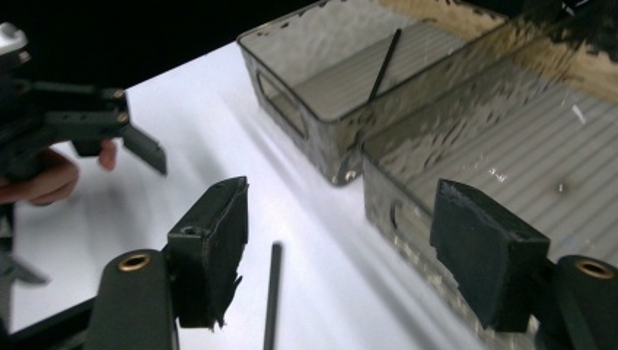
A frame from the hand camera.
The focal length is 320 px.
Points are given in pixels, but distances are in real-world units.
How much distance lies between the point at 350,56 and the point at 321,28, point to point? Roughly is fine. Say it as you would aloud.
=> fifty-seven millimetres
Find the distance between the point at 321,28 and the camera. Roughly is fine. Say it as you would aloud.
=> three hundred thirty-eight millimetres
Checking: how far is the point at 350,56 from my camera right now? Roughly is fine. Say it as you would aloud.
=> three hundred seventy-nine millimetres
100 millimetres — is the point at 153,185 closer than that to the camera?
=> no
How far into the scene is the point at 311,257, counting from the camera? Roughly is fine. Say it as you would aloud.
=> two hundred thirty-four millimetres
